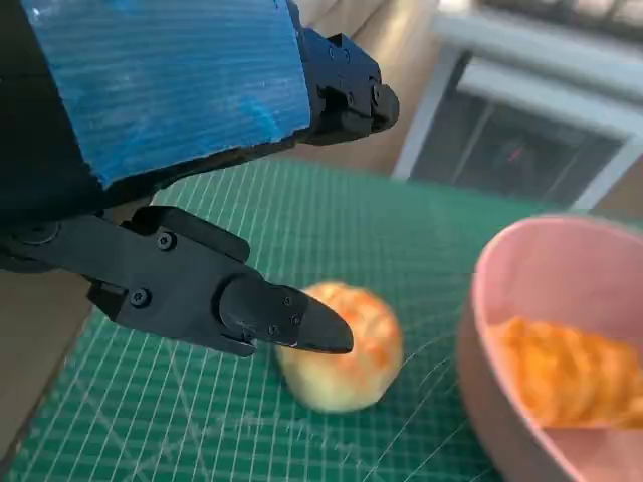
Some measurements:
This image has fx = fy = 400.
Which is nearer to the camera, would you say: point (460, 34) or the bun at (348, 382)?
the bun at (348, 382)

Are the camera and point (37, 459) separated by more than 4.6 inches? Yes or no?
yes

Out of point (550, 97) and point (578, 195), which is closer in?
point (550, 97)

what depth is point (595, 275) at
10.4 inches

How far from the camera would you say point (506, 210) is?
16.1 inches

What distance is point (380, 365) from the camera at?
8.1 inches

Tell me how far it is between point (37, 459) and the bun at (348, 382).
6.1 inches

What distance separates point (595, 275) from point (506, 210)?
6.1 inches

